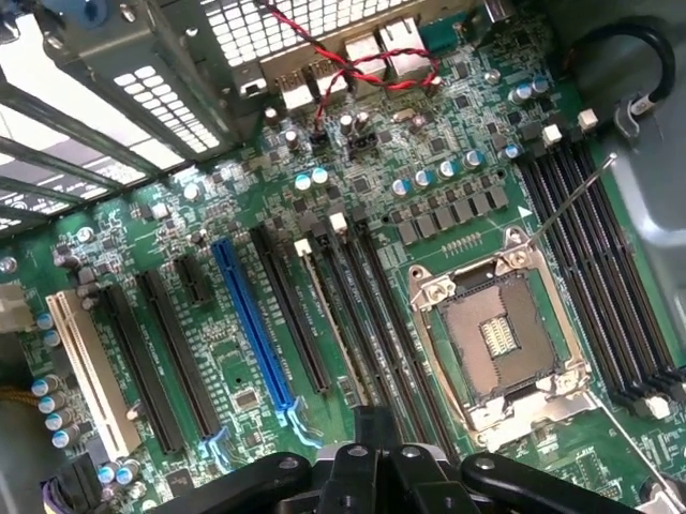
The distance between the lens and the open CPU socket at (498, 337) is 8.8 inches.
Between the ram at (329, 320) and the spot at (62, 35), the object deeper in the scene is the ram at (329, 320).
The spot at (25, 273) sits 8.5 inches from the camera.
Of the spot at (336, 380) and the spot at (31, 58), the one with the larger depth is the spot at (336, 380).
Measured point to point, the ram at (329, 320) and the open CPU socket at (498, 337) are 3.6 inches apart.
